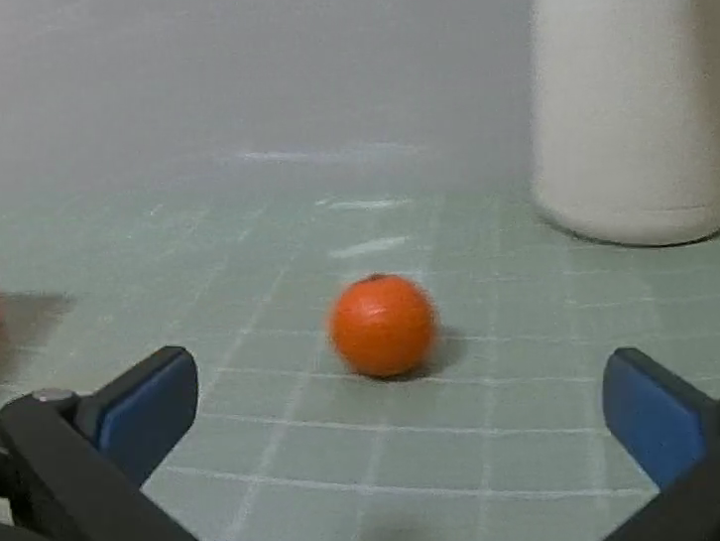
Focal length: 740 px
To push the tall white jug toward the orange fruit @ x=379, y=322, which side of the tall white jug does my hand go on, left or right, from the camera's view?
right
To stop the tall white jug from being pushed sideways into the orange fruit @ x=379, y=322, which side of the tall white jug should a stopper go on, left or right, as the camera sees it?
left
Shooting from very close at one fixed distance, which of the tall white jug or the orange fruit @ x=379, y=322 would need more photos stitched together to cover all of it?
the tall white jug
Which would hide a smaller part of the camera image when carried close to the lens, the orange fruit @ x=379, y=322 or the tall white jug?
the orange fruit
